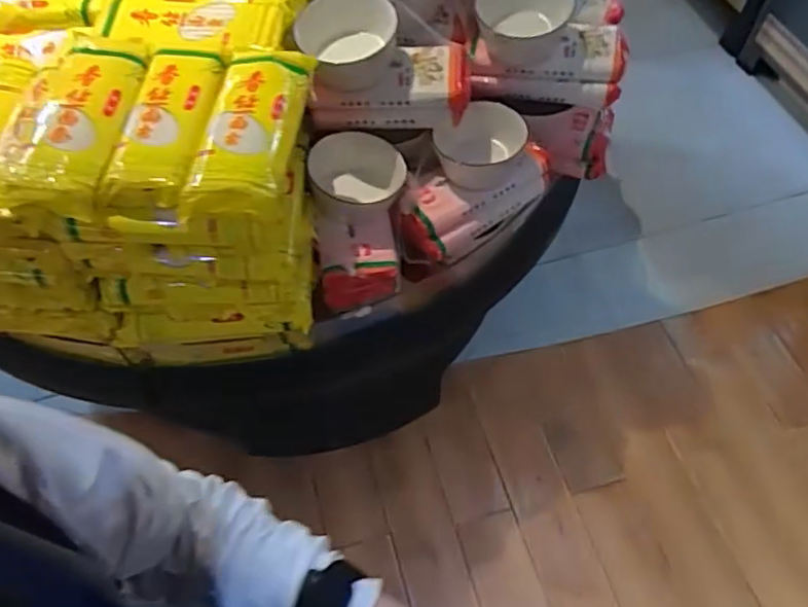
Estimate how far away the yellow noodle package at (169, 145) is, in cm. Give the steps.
Opposite edges: (190, 50), (133, 220)
Actual span ≈ 22.1 cm
Span in the image = √((190 − 133)² + (220 − 50)²) = 179 px
Focal length ≈ 630 px
Depth = focal length × actual span ÷ span in the image = 630 × 22.1 ÷ 179 = 77.8 cm
